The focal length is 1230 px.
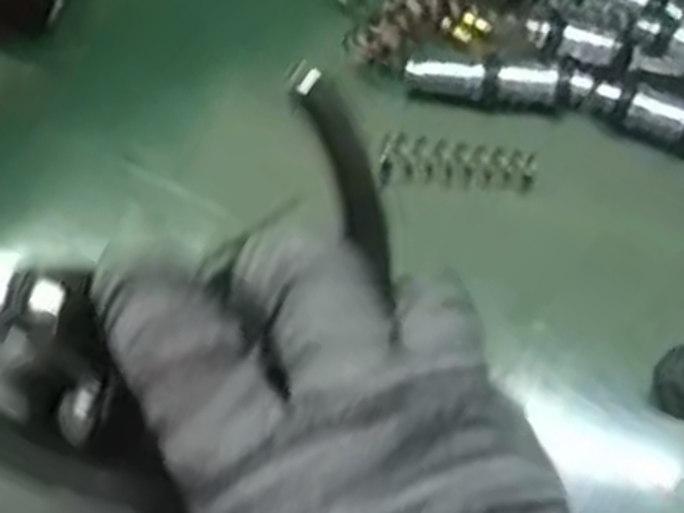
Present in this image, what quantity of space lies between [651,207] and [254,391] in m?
0.146

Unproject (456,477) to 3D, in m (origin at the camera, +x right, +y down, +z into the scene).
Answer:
(0.023, 0.044, 0.243)

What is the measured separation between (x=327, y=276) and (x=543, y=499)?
0.068m

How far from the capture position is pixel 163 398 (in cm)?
22.8

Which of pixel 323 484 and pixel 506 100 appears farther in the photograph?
pixel 506 100

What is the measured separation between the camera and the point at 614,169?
1.097 ft

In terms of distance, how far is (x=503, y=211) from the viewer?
0.332 metres

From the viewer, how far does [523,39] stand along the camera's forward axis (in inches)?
12.89

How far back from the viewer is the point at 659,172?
0.333 metres

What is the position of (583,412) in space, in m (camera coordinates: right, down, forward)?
(0.063, 0.041, 0.318)

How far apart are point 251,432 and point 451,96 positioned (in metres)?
0.136

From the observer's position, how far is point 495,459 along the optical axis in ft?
0.818

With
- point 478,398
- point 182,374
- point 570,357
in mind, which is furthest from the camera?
point 570,357

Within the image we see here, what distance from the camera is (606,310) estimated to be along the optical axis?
0.323 meters

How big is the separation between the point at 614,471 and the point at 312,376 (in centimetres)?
11.5

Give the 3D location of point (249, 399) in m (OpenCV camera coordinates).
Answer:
(-0.017, 0.027, 0.231)

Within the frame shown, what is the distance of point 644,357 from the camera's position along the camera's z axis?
319mm

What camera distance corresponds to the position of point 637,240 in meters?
0.329

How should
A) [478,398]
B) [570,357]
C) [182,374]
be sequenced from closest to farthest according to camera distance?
[182,374] → [478,398] → [570,357]

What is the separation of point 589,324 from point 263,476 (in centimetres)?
12.3

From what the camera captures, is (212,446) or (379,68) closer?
(212,446)

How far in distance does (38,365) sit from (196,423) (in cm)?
5.1

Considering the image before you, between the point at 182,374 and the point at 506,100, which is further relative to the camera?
the point at 506,100
